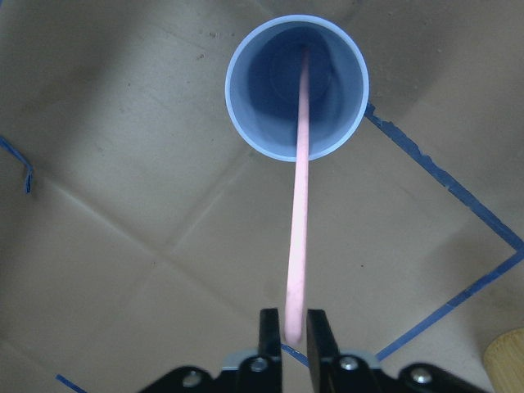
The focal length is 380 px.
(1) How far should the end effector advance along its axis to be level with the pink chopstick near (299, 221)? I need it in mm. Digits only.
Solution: 26
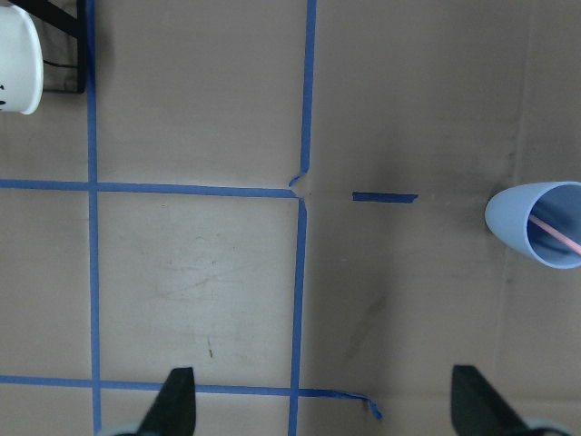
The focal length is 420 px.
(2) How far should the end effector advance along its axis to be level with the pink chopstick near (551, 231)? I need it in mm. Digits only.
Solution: 277
